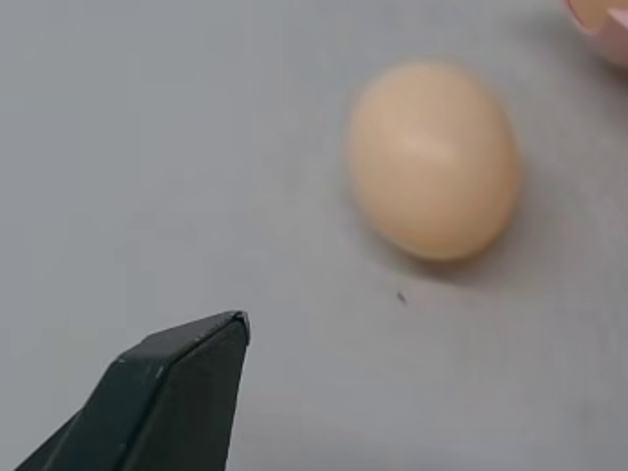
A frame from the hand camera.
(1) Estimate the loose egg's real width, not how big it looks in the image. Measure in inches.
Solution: 1.5 inches
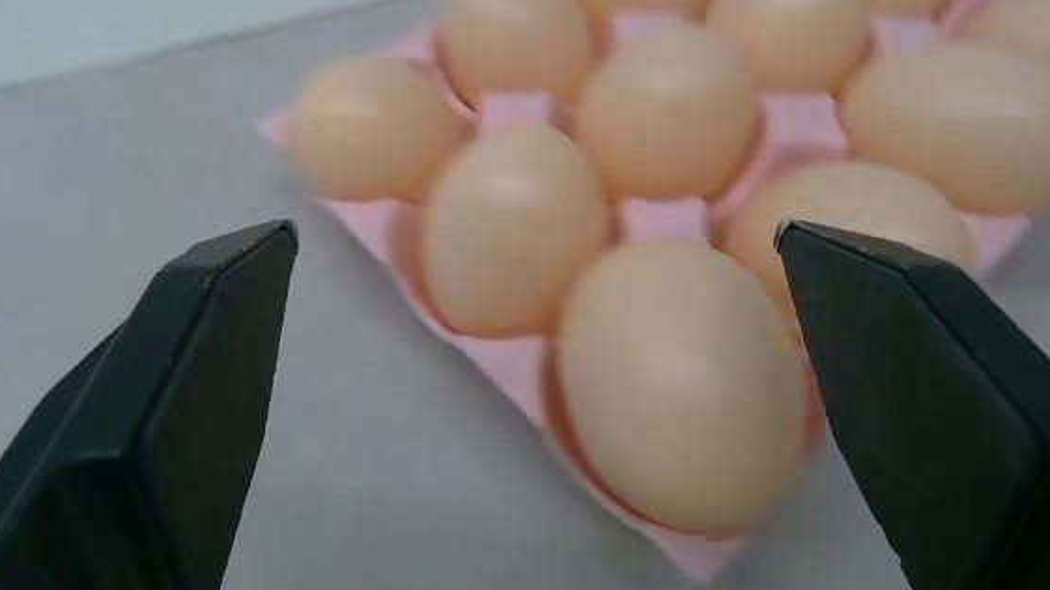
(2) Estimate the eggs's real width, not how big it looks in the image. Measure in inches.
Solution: 1.5 inches
